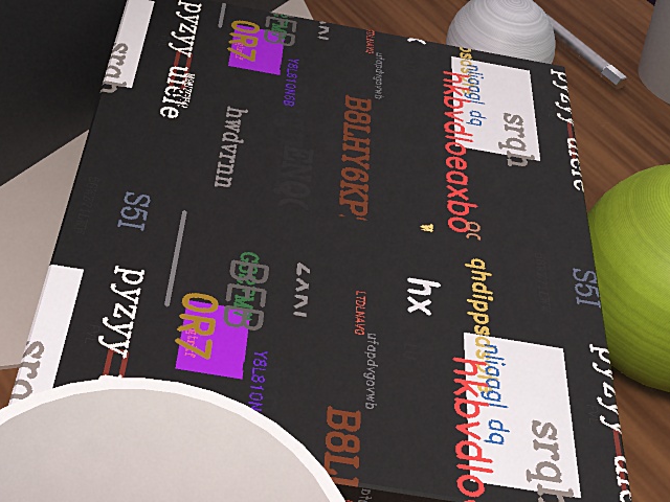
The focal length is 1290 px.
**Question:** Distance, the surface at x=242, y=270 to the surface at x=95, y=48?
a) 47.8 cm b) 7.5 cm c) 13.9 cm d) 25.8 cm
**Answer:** c

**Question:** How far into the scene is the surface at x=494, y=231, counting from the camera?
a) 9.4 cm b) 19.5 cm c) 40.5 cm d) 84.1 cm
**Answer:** c

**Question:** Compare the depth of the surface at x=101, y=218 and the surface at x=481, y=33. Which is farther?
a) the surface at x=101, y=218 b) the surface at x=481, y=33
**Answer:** b

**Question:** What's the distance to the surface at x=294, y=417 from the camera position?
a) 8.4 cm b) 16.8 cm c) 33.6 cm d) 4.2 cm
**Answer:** c

